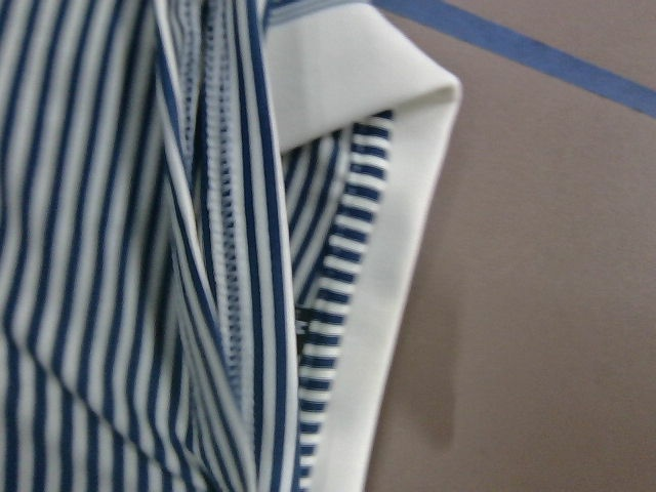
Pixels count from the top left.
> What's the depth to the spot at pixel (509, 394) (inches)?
7.2 inches
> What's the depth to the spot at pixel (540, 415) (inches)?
7.4 inches
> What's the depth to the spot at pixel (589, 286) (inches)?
7.5 inches
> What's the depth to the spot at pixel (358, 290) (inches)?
6.3 inches
